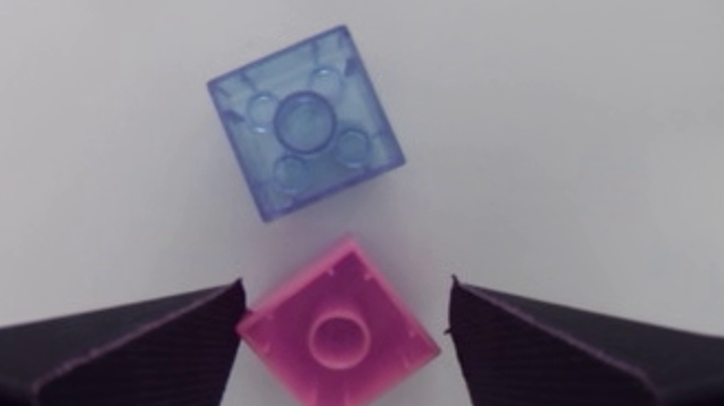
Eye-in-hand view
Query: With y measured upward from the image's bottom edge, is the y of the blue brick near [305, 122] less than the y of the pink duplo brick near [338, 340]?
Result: no
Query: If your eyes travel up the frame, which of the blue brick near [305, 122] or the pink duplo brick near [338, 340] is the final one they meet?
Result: the blue brick
